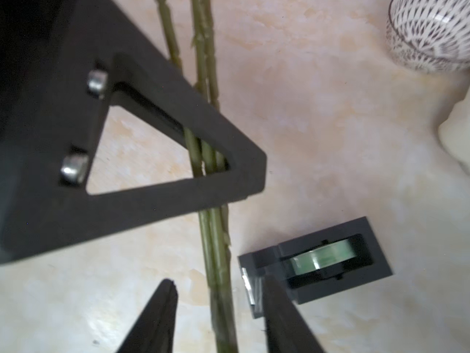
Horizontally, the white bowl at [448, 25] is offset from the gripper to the right.
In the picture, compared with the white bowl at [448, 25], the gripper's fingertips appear lower.
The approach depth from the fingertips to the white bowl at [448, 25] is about 10.9 inches.
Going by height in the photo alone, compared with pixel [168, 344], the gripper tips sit higher.
